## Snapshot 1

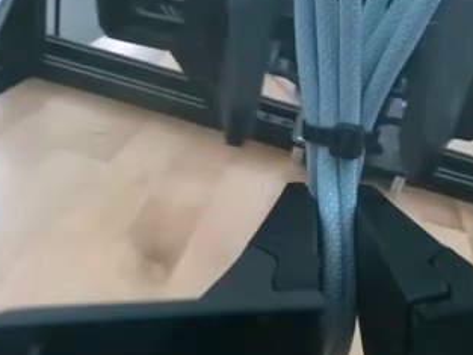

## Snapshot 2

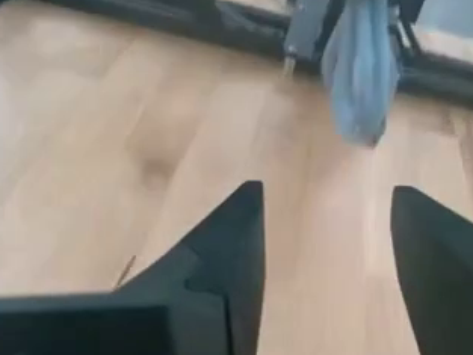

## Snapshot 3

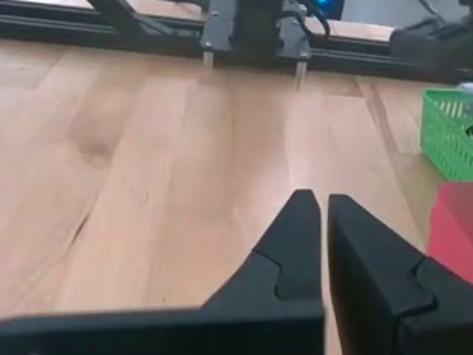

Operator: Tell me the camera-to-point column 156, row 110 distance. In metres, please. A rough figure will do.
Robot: It's 0.47 m away.
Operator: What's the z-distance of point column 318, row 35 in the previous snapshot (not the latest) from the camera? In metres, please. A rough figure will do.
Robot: Point column 318, row 35 in the previous snapshot (not the latest) sits about 0.50 m away.
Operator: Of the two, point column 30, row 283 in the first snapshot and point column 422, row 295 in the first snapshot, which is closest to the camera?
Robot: That would be point column 422, row 295 in the first snapshot.
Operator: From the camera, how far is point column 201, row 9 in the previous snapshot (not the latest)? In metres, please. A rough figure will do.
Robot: The camera is 0.49 m from point column 201, row 9 in the previous snapshot (not the latest).
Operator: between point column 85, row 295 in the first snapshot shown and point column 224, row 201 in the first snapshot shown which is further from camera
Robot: Probably point column 224, row 201 in the first snapshot shown.
